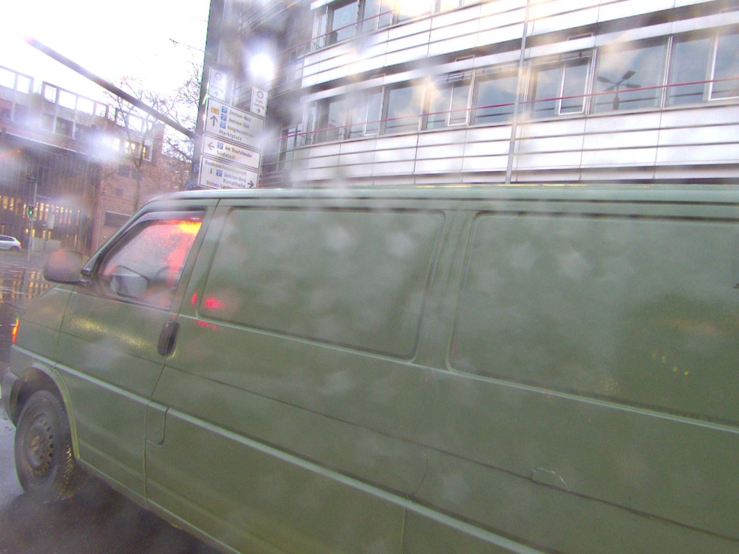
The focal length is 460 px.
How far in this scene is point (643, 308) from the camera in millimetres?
1127

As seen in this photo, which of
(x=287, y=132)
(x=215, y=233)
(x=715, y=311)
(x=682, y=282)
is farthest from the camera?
(x=215, y=233)

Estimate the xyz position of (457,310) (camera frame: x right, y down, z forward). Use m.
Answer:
(0.29, 0.11, 1.46)

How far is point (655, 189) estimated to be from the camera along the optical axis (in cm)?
132

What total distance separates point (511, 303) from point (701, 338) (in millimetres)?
506

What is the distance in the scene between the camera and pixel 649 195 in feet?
4.12

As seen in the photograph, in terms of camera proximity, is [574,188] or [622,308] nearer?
[622,308]

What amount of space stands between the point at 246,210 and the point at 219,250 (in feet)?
0.72

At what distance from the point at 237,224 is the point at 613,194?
1573mm

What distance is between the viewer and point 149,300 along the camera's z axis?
275cm

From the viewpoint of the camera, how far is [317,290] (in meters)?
1.63

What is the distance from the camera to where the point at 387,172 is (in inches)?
71.8

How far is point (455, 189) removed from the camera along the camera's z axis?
5.48 feet

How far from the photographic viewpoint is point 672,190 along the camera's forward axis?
1.29 m

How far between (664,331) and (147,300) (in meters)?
2.65

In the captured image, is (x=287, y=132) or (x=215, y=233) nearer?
(x=287, y=132)

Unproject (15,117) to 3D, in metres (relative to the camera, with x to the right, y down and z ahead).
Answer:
(-44.28, -19.27, 59.43)

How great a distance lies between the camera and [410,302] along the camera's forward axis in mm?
1399

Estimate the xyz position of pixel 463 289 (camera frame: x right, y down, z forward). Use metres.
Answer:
(0.31, 0.04, 1.50)

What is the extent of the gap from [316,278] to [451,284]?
66 centimetres

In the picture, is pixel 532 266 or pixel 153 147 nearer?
pixel 532 266

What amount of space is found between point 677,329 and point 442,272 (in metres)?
0.63

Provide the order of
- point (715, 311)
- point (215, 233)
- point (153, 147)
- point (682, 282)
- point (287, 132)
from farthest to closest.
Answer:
point (153, 147)
point (215, 233)
point (287, 132)
point (682, 282)
point (715, 311)
